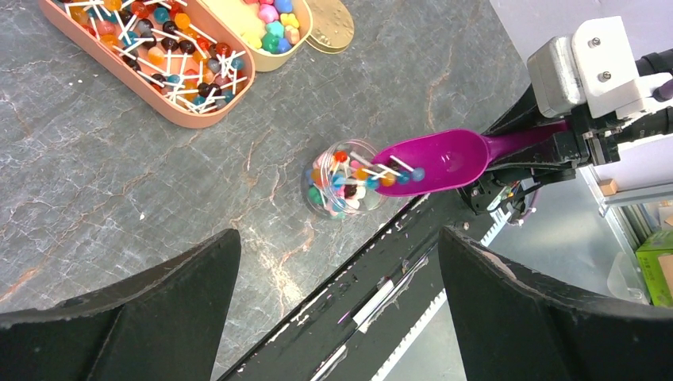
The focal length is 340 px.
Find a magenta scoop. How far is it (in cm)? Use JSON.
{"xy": [454, 154], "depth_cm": 35.8}
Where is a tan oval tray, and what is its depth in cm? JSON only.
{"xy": [188, 119], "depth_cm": 31.4}
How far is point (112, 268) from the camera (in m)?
0.287
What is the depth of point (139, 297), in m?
0.078
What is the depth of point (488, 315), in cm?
9.8
